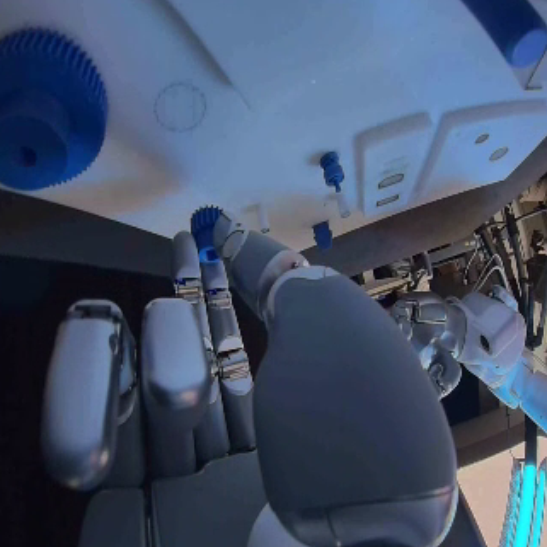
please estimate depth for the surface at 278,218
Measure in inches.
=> 8.6 inches
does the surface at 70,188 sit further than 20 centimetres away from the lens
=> No
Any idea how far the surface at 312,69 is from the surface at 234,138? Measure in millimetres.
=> 51 millimetres
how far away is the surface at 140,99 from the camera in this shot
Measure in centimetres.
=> 7.8 centimetres
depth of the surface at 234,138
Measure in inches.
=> 4.6 inches
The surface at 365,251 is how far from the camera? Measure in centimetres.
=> 43.8 centimetres
